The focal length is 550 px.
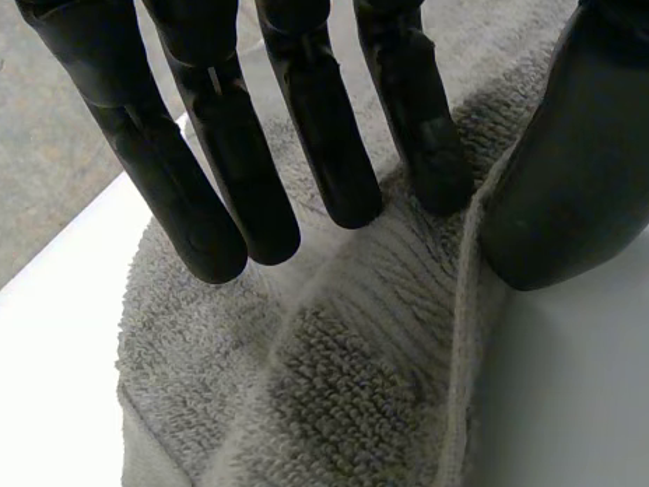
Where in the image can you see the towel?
(315,400)

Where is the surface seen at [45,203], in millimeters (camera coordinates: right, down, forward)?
(-308, -43, 637)

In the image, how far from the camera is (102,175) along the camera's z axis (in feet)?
2.145

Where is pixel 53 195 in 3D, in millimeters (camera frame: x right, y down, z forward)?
(-299, -53, 639)

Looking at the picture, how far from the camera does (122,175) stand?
2.142 ft

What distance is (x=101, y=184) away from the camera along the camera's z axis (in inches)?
25.74

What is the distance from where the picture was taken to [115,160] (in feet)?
2.154

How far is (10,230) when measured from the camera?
0.629 m

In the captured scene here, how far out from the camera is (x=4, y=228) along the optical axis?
0.626 meters

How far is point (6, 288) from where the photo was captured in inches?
23.35

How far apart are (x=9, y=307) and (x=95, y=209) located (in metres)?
0.134

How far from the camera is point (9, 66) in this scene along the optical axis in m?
0.599
